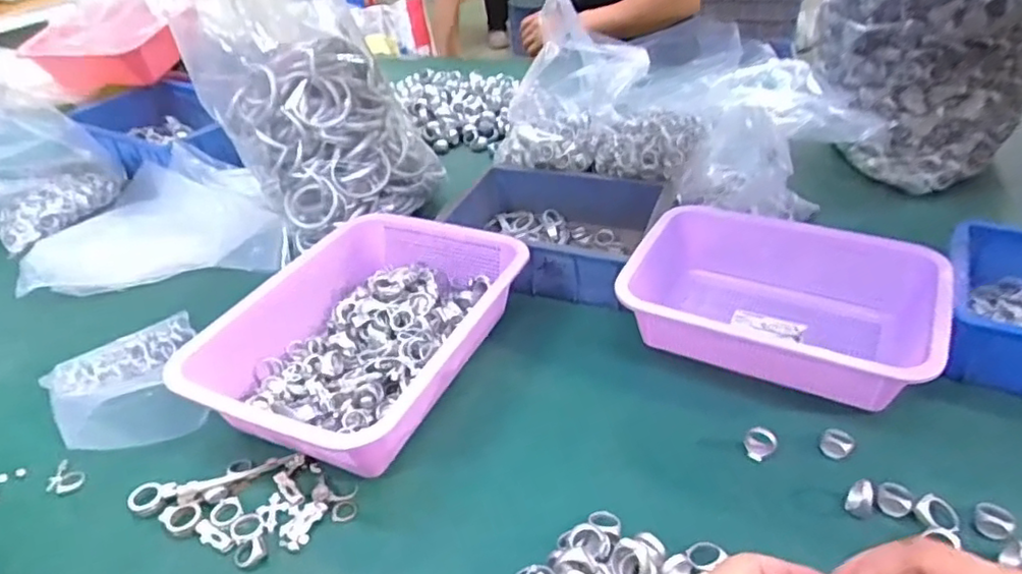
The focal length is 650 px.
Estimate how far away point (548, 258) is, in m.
0.732
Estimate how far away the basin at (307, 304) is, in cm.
62.6
